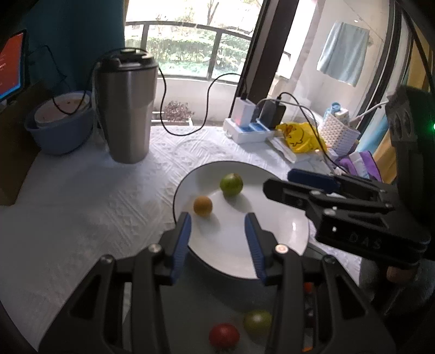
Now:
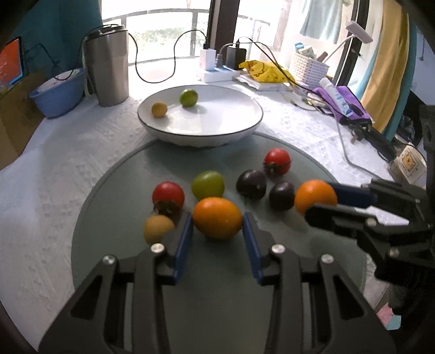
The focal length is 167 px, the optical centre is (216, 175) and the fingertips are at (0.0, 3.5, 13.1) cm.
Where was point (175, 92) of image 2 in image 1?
[215, 171]
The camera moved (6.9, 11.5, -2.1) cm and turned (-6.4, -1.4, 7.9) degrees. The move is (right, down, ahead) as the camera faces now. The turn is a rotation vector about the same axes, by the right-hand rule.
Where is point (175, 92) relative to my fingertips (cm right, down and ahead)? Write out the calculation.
In image 1: (215, 171)
Lens distortion: too large to triangulate
Depth by eye ~ 26.4 cm
Right of the camera ~ -7.2 cm
Down from the camera ~ -14.8 cm
From the fingertips = (right, down, depth) - fingertips = (-7.2, -14.8, 26.4) - (0.0, 3.5, 13.1) = (-7.2, -18.3, 13.3) cm
Between the fingers? no
